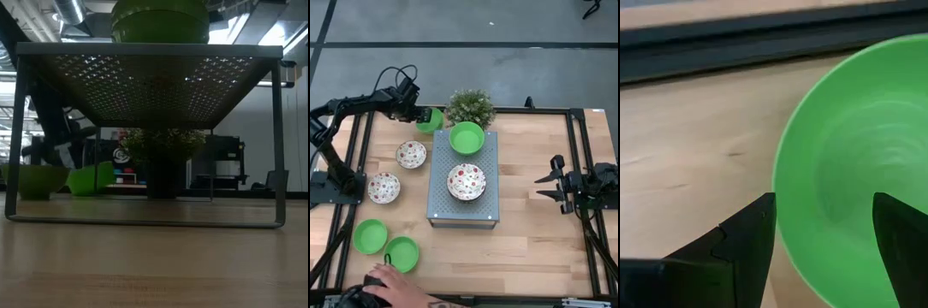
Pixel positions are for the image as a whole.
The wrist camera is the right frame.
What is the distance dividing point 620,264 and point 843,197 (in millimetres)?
136

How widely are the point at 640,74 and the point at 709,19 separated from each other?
0.145 ft

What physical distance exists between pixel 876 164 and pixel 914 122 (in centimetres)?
3.3

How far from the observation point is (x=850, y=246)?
5.98 inches

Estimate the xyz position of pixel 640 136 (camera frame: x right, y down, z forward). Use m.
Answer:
(-0.067, -0.009, 0.143)

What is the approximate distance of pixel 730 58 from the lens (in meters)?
0.146

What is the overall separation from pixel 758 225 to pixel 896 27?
15.4 centimetres

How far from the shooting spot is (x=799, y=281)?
15.9 centimetres

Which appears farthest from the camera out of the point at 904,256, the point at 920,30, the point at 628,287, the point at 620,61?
the point at 920,30

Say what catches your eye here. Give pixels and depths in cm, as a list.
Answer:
- green bowl [916, 161]: 16.2 cm

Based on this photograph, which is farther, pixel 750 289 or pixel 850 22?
pixel 850 22

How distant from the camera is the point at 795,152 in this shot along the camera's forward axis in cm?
14.2

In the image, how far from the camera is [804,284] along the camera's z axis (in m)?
0.160

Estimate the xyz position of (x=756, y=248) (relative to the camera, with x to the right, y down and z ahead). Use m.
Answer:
(-0.005, 0.027, 0.078)

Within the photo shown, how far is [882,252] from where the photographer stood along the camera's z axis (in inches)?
3.43

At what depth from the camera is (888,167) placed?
161 mm

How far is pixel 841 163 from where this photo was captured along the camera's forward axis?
0.158 m

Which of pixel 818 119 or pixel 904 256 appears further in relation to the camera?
pixel 818 119
